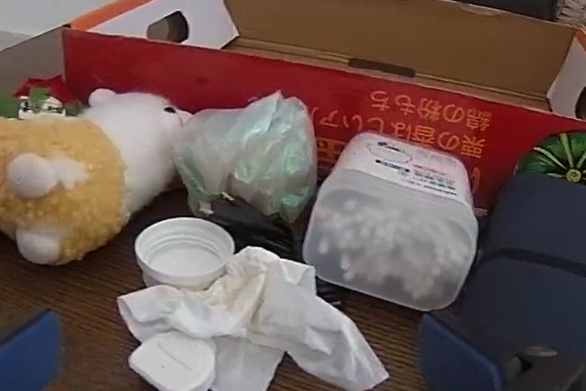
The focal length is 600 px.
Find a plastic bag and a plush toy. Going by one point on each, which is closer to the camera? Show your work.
Plastic bag: pixel (256, 155), depth ≈ 26.2 cm
Plush toy: pixel (54, 181), depth ≈ 22.8 cm
Depths: 22.8 < 26.2
Closer: plush toy
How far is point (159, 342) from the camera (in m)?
0.205
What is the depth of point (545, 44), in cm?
44.2
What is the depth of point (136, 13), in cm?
39.9
